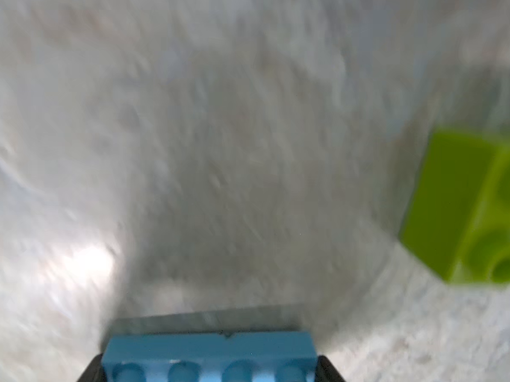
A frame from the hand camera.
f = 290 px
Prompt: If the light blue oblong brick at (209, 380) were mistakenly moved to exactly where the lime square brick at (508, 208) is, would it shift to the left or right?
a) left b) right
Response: b)

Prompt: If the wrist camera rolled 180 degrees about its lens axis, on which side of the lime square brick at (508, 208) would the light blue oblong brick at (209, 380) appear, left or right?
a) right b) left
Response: a)

